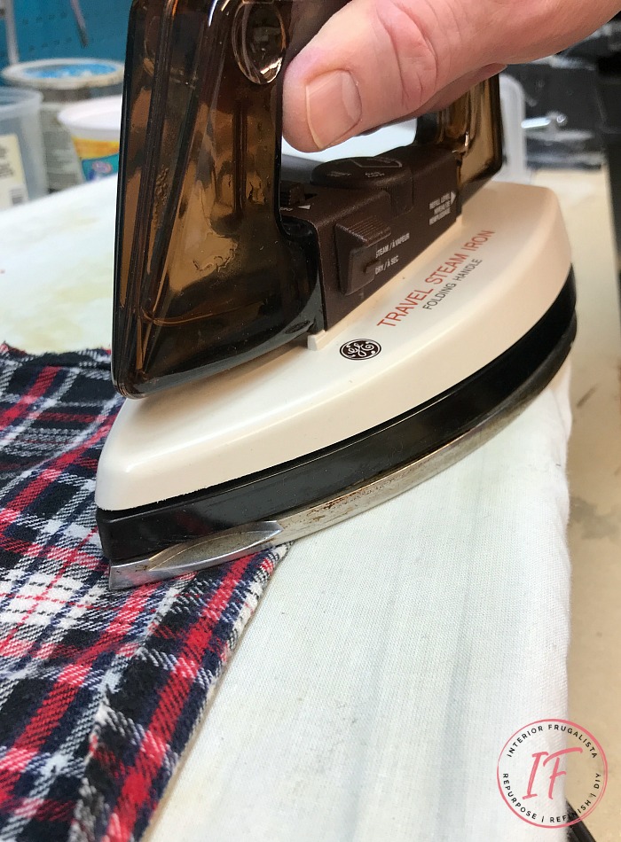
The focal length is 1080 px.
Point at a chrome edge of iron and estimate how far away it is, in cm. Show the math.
Position in the image: (350, 496)
Opposite edges: (113, 588), (574, 337)
Apparent size = √((574 - 113)² + (588 - 337)²) = 525 px
True size ≈ 14.8 cm
Distance = focal length × true size / apparent size = 1080 × 14.8 / 525 = 30.4 cm
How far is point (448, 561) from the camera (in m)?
0.291
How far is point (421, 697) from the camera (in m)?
0.262
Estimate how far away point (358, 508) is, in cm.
30.7
